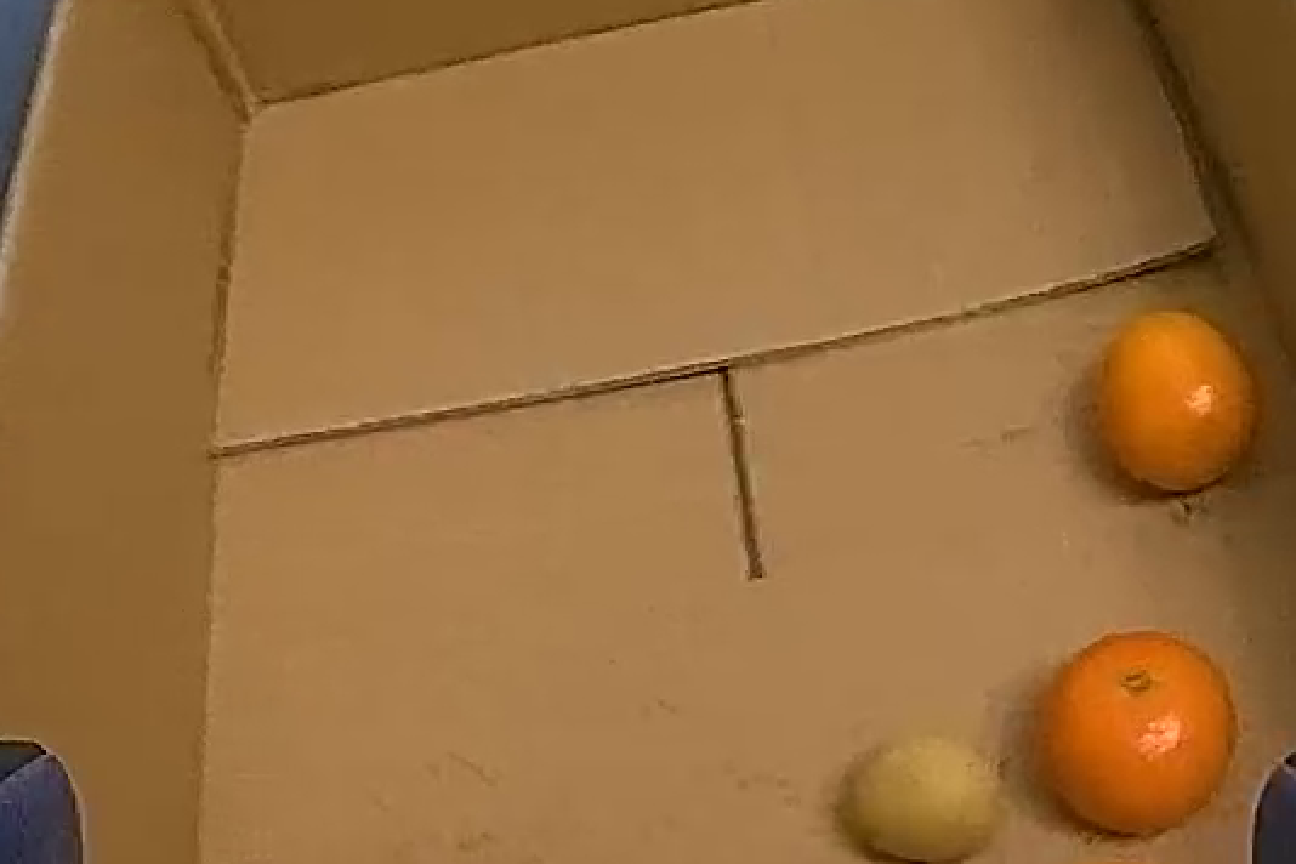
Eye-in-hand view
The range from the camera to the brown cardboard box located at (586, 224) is 49.1 cm.
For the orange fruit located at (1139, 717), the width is 3.9 cm.
